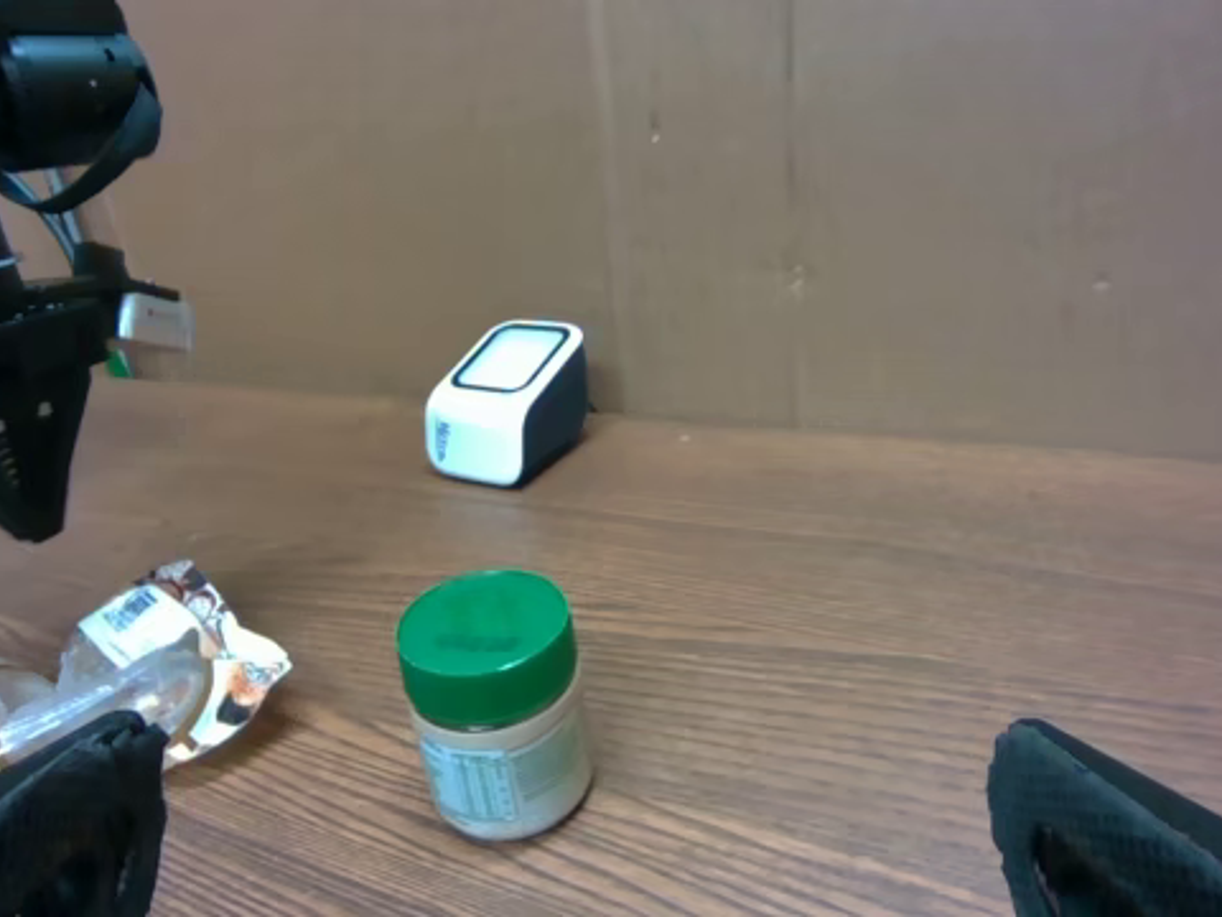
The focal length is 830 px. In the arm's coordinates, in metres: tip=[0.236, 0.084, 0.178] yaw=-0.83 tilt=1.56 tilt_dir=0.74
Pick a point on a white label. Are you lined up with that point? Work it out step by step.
White label: pixel (141, 622)
Where the gripper would land if it went straight down: below the picture
Gap right in the picture ≈ -0.236 m
Gap up in the picture ≈ 0.251 m
Picture right, in the arm's axes = (cos(yaw), sin(yaw)) = (cos(-0.83), sin(-0.83)) = (0.675, -0.738)
Picture up, in the arm's axes = (-sin(yaw), cos(yaw)) = (0.738, 0.675)
Move = gap right × picture right + gap up × picture up = -0.236 × (0.675, -0.738) + 0.251 × (0.738, 0.675) = (0.026, 0.344) m
Goal = tip + move = (0.236, 0.084) + (0.026, 0.344) = (0.262, 0.428) m
Length of the move = √(0.026² + 0.344²) = 0.345 m
Lined up (within 0.02 m)? 0.345 ≥ 0.02, so no
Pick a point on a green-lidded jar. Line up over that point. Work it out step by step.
Green-lidded jar: pixel (487, 627)
Where the gripper would land if it went straight down: below the picture
Gap right in the picture ≈ -0.051 m
Gap up in the picture ≈ 0.178 m
Picture right, in the arm's axes = (cos(yaw), sin(yaw)) = (cos(-0.83), sin(-0.83)) = (0.675, -0.738)
Picture up, in the arm's axes = (-sin(yaw), cos(yaw)) = (0.738, 0.675)
Move = gap right × picture right + gap up × picture up = -0.051 × (0.675, -0.738) + 0.178 × (0.738, 0.675) = (0.097, 0.158) m
Goal = tip + move = (0.236, 0.084) + (0.097, 0.158) = (0.333, 0.242) m
Length of the move = √(0.097² + 0.158²) = 0.185 m
Lined up already (within 0.02 m)? 0.185 ≥ 0.02, so no
